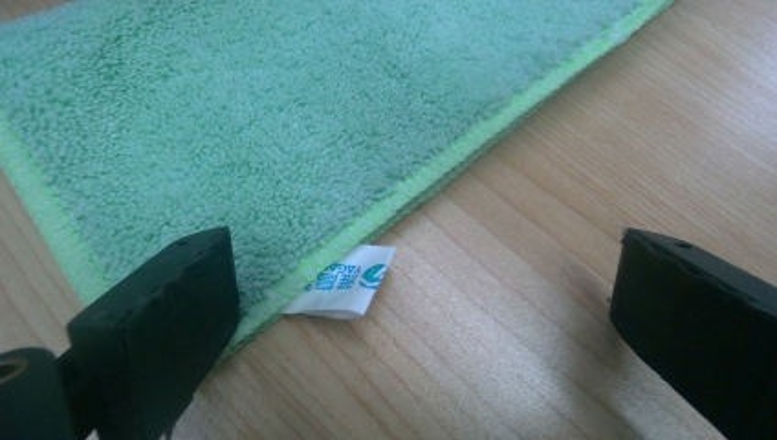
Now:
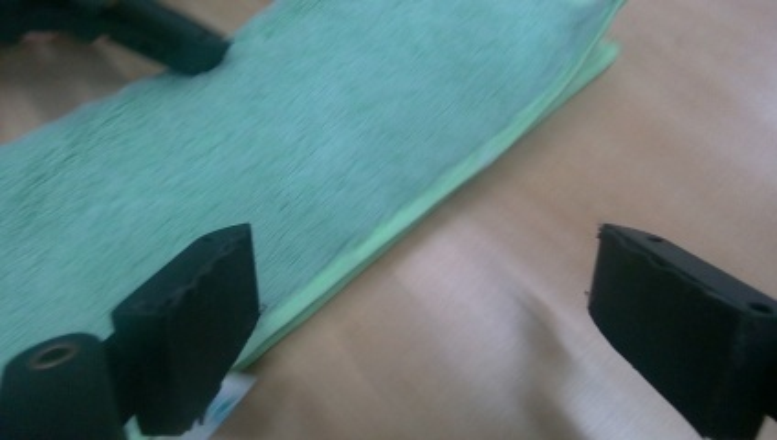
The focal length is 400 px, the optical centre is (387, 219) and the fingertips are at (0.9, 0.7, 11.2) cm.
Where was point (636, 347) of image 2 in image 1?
[666, 359]
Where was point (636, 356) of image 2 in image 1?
[666, 368]
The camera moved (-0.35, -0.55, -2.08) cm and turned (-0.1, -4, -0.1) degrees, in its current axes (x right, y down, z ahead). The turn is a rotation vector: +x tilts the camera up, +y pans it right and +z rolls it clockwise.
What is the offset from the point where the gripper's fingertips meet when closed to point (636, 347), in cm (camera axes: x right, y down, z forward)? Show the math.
In image 1: (666, 359)
Lens distortion: small
With the camera's turn undone = (666, 359) rotated by (0.1, 4, 0.1) degrees = (709, 366)
Shift in x = 709 - 636 = 73 px
Pixels from centre = 709 - 387 = 322 px
Depth = (focal length * move right - pixels from centre * move ahead) / shift = (400 * (-0.35) - 322 * (-2.08)) / 73 = (-140 - (-669.76)) / 73 = 529.76 / 73 = 7.3 cm
Right of the camera = (x - centre x) * depth / focal length = (636 - 387) * 7.3 / 400 = 4.5 cm
Down from the camera = (y - centre y) * depth / focal length = (347 - 219) * 7.3 / 400 = 2.3 cm
From the fingertips = (right, down, depth) - fingertips = (4.5, 2.3, 7.3) - (0.9, 0.7, 11.2) = (3.6, 1.6, -3.9) cm
Between the fingers? maybe
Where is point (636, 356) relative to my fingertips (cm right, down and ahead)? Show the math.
In image 1: (666, 368)
Lens distortion: small
With the camera's turn undone = (666, 368) rotated by (0.1, 4, 0.1) degrees = (709, 376)
Shift in x = 709 - 636 = 73 px
Pixels from centre = 709 - 387 = 322 px
Depth = (focal length * move right - pixels from centre * move ahead) / shift = (400 * (-0.35) - 322 * (-2.08)) / 73 = (-140 - (-669.76)) / 73 = 529.76 / 73 = 7.3 cm
Right of the camera = (x - centre x) * depth / focal length = (636 - 387) * 7.3 / 400 = 4.5 cm
Down from the camera = (y - centre y) * depth / focal length = (356 - 219) * 7.3 / 400 = 2.5 cm
From the fingertips = (right, down, depth) - fingertips = (4.5, 2.5, 7.3) - (0.9, 0.7, 11.2) = (3.6, 1.8, -3.9) cm
Between the fingers? maybe
